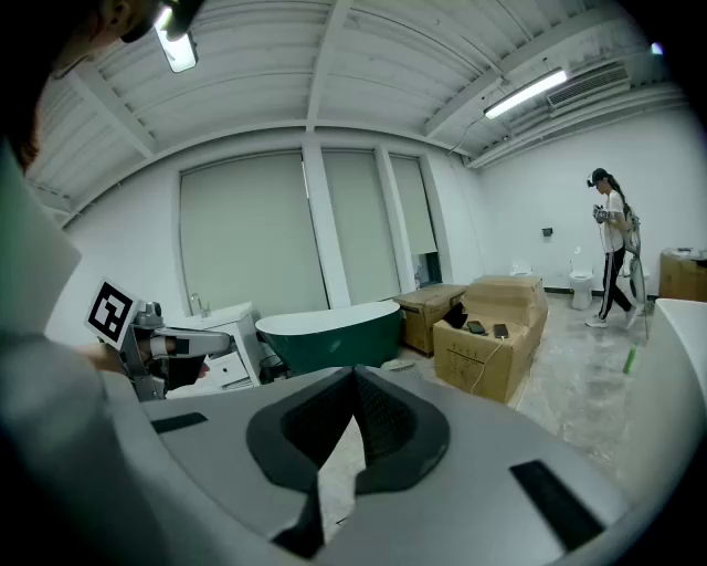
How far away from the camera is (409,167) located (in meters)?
2.271

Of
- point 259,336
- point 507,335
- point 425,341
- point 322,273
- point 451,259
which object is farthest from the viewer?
point 451,259

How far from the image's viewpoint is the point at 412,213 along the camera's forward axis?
7.521 feet

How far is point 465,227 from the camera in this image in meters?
2.421

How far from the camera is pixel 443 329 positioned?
101.5 centimetres

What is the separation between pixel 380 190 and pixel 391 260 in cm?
96.2

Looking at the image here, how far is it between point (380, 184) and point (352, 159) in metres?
0.496

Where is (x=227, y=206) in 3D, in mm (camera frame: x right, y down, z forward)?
(-1386, -835, 1470)

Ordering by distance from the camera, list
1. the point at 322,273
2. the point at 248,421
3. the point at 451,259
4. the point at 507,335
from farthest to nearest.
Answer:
the point at 451,259 → the point at 322,273 → the point at 507,335 → the point at 248,421

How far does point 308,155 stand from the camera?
1.636 m

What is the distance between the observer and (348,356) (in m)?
1.191

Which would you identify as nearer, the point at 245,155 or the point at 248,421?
the point at 248,421

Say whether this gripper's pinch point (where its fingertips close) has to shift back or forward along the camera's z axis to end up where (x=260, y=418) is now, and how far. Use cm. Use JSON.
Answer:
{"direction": "back", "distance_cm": 6.1}

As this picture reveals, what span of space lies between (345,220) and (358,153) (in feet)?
3.463

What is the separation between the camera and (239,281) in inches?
61.16

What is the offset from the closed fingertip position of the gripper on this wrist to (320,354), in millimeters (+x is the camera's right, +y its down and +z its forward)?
(-221, 432, 969)

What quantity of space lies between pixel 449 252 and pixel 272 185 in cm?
254.0

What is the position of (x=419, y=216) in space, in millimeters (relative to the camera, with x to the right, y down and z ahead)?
(978, -1010, 2343)

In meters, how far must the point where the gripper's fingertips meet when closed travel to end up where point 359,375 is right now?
0.014

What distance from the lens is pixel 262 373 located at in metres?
1.390

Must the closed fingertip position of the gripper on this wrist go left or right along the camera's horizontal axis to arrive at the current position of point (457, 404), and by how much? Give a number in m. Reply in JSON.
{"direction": "right", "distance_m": 0.051}

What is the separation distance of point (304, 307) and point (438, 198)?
2.438 m

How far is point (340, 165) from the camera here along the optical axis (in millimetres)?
1882

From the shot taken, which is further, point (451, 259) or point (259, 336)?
point (451, 259)

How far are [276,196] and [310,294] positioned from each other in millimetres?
1184

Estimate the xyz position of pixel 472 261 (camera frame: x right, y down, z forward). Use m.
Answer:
(1.987, -0.363, 2.480)
